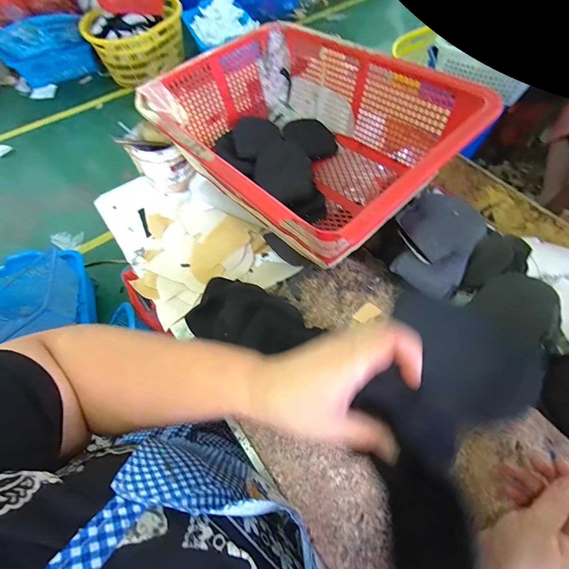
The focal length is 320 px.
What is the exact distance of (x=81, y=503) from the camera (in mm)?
171

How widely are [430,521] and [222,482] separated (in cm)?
14.6

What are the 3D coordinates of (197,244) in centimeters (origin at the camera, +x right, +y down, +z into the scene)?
(-14.0, -6.5, 51.1)

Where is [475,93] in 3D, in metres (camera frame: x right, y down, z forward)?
(0.217, -0.216, 0.357)

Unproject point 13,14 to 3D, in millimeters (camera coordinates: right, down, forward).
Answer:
(-1582, -1575, 1838)

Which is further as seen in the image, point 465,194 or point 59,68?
point 59,68

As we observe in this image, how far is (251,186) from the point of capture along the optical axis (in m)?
0.376

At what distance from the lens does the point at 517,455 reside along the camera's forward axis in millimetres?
356

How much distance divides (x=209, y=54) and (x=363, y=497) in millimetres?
618

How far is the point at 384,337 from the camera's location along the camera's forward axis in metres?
0.213

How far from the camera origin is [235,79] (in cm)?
51.1

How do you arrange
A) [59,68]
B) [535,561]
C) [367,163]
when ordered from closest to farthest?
[535,561]
[367,163]
[59,68]

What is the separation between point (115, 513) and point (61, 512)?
0.028 meters

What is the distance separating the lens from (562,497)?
0.270 metres

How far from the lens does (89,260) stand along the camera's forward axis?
1.412 m

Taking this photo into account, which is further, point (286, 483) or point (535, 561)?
point (286, 483)

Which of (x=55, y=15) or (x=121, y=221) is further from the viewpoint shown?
(x=55, y=15)

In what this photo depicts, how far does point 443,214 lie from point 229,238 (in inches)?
12.26

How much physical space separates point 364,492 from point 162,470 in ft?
0.750

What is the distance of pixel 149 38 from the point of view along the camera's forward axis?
1920 millimetres

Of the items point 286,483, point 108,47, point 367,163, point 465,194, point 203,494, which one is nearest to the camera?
point 203,494

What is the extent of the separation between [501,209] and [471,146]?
109.5cm

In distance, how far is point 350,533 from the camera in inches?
12.71
